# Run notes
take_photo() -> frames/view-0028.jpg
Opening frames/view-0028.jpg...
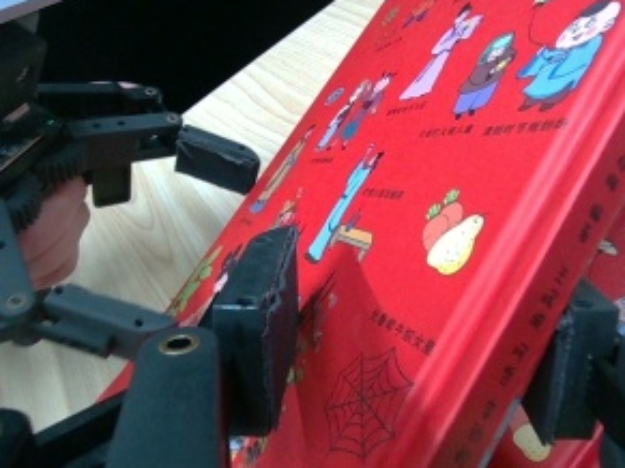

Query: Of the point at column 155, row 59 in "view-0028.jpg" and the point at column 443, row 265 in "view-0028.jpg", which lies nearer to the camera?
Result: Pretty sure it's the point at column 443, row 265 in "view-0028.jpg".
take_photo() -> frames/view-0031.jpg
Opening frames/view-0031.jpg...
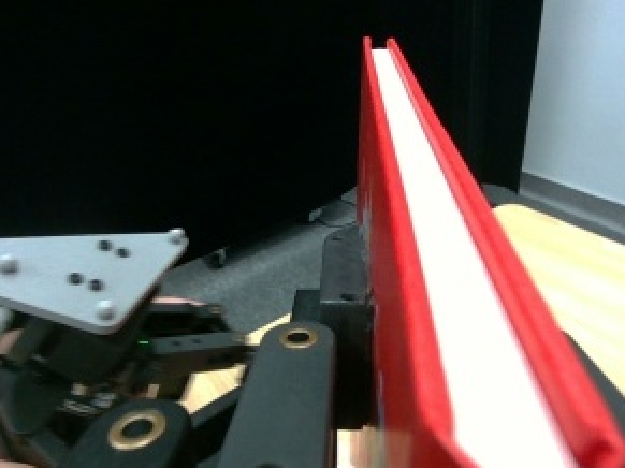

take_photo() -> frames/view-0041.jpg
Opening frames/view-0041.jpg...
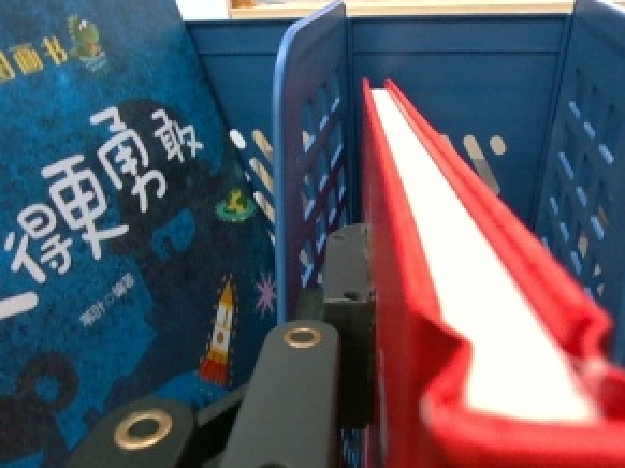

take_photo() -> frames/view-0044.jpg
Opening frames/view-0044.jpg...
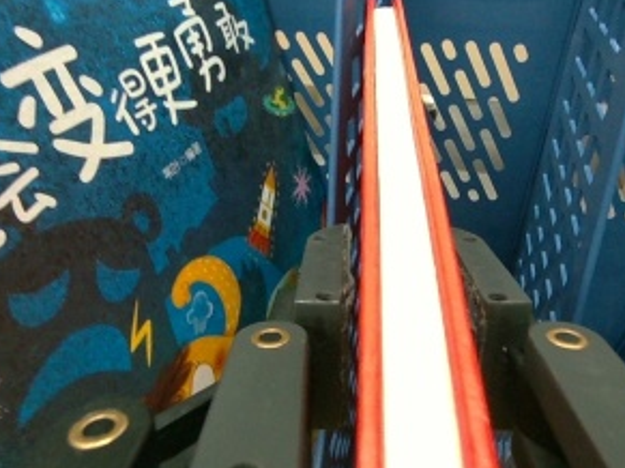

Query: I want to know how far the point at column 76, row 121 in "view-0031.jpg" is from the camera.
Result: Somewhere near 110.0 cm.
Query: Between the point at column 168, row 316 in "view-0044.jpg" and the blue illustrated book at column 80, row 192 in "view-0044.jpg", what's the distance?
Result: approx 5.3 cm
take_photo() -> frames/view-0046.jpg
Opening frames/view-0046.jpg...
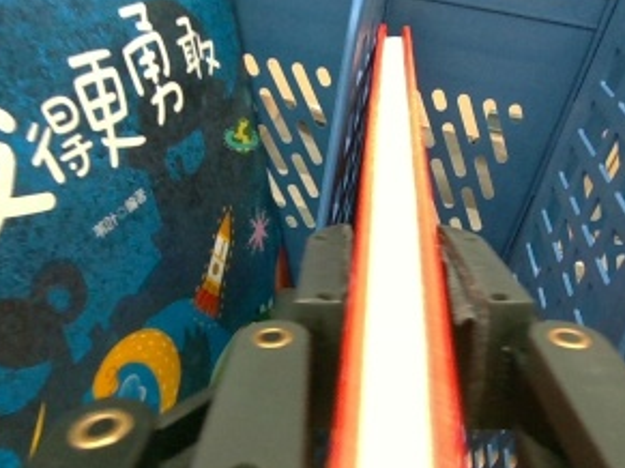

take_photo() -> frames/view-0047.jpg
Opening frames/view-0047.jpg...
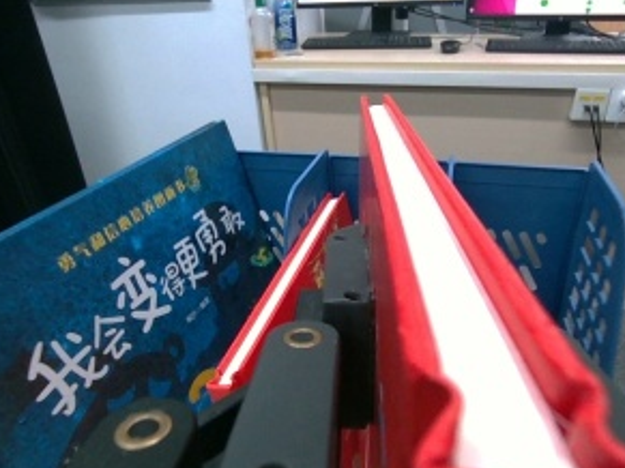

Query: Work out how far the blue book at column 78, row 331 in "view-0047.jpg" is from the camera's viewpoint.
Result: Looks like 21.5 cm.
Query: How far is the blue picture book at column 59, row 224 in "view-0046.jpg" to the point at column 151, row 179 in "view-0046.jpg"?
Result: Straight line: 3.6 cm.
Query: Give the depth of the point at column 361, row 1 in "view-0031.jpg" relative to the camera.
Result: I'd say 133.8 cm.
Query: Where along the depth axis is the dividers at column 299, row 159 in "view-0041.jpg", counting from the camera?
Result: Maybe 12.7 cm.
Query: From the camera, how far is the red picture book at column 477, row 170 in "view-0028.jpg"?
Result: 7.8 cm.
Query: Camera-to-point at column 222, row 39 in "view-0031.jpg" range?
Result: It's 119.1 cm away.
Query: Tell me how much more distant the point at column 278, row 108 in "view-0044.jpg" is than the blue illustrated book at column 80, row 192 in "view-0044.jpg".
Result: The point at column 278, row 108 in "view-0044.jpg" is 9.4 cm farther back.
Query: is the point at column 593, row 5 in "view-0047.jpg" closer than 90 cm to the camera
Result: no
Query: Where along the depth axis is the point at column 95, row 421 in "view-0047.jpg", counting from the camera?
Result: The camera is 21.8 cm from the point at column 95, row 421 in "view-0047.jpg".
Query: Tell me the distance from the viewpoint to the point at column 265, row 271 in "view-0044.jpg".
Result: The camera is 22.2 cm from the point at column 265, row 271 in "view-0044.jpg".
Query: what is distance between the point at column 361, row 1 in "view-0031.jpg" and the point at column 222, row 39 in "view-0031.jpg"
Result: They're about 43.8 cm apart.
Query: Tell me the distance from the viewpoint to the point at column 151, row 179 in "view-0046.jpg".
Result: 14.8 cm from the camera.
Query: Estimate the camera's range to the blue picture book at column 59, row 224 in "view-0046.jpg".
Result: 11.8 cm.
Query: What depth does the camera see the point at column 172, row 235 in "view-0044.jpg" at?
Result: The camera is 16.9 cm from the point at column 172, row 235 in "view-0044.jpg".
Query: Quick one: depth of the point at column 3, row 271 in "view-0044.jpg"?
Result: Around 11.9 cm.
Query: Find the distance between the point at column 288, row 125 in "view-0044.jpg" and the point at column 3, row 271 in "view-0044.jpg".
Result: That's roughly 15.2 cm.
